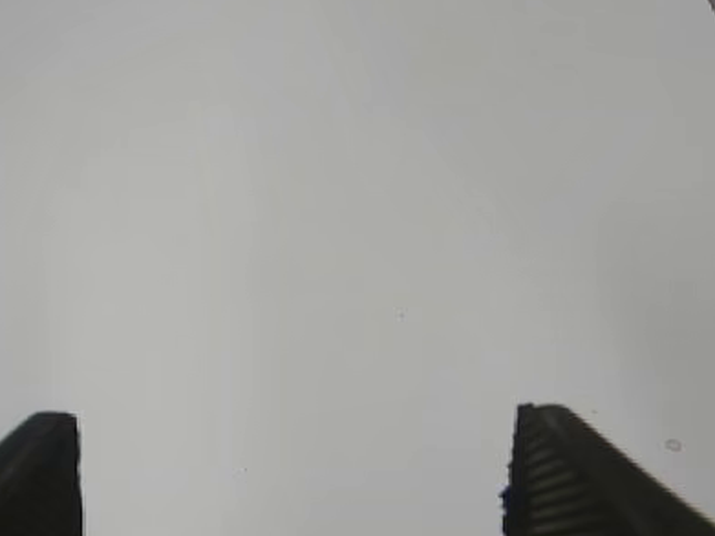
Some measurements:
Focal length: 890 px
**Depth of point (167,233) from the viewer (centimetres)? Number only.**
43.6

**Report the depth value at point (339,244). Give it in centimetres. Number only.**
44.1

**how far apart point (92,494) and point (673,328)
Give it in centimetres. Number only.**
27.1

**At what distance from the camera does point (368,511) appear (centimetres)? Number only.**
36.0

**Let me check the distance from point (569,187) to point (368,511). Give it in centimetres. Number only.**
21.0

**How far is point (569,187) from where the picture was taken (centimetres)? Number only.**
47.6

